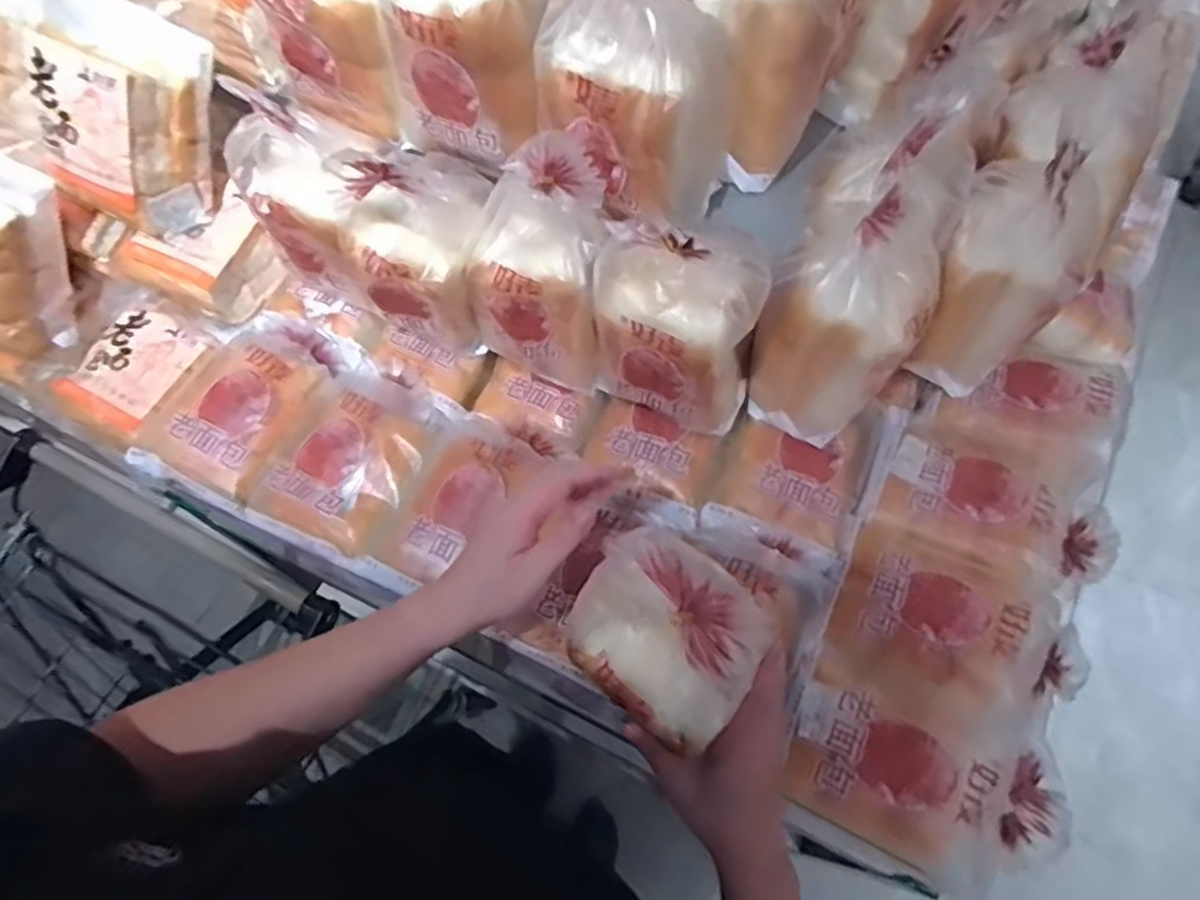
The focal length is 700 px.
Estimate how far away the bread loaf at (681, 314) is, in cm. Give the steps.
Edge pixels: (699, 223), (699, 433)
Actual size ≈ 18.8 cm
Size in the image = 433 - 223 = 210 px
Distance = focal length × actual size / size in the image = 700 × 18.8 / 210 = 62.7 cm
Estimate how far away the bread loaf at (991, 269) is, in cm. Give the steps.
Edge pixels: (1066, 140), (963, 396)
Actual size ≈ 26.2 cm
Size in the image = √((1066 - 963)² + (396 - 140)²) = 276 px
Distance = focal length × actual size / size in the image = 700 × 26.2 / 276 = 66.4 cm
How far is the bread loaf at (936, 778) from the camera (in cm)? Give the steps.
Edge pixels: (785, 783), (1063, 783)
Actual size ≈ 23.4 cm
Size in the image = 1063 - 785 = 278 px
Distance = focal length × actual size / size in the image = 700 × 23.4 / 278 = 58.9 cm
